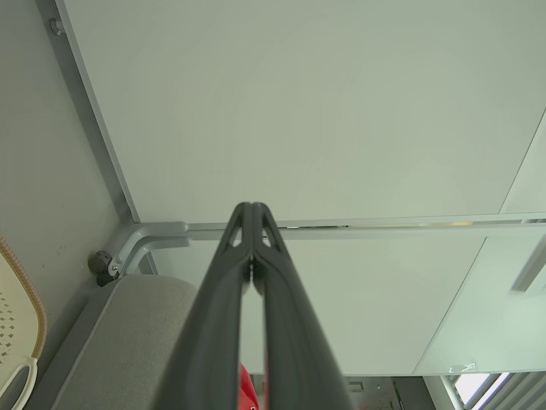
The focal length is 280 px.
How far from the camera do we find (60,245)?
0.625 m

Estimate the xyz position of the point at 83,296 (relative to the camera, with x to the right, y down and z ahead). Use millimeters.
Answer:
(-510, 248, 702)

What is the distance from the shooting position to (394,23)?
592 millimetres

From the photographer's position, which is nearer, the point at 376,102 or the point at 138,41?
the point at 138,41

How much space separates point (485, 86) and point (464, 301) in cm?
84.6

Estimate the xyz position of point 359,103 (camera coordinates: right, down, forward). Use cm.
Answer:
(21.0, -24.7, 69.3)

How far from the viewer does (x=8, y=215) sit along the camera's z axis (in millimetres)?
484

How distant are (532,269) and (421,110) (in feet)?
2.634

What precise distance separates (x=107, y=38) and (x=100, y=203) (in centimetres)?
45.4

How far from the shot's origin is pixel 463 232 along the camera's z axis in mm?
947

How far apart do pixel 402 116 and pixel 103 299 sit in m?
0.873

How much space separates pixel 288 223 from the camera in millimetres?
909

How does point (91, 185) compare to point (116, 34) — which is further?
point (91, 185)

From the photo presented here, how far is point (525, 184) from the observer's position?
0.843m

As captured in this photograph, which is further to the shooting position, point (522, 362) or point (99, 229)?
point (522, 362)

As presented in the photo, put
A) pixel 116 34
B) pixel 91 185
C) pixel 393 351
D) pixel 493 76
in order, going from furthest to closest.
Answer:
pixel 393 351 > pixel 91 185 > pixel 493 76 > pixel 116 34

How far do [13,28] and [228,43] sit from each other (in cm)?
44.8

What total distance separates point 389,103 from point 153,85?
0.576 m

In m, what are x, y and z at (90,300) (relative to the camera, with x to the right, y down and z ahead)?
(-0.464, 0.247, 0.669)

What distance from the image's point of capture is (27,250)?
52.7 centimetres

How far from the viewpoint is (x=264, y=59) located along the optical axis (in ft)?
2.047

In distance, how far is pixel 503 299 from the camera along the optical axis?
115.1 cm

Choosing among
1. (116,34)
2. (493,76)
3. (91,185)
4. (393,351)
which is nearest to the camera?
(116,34)
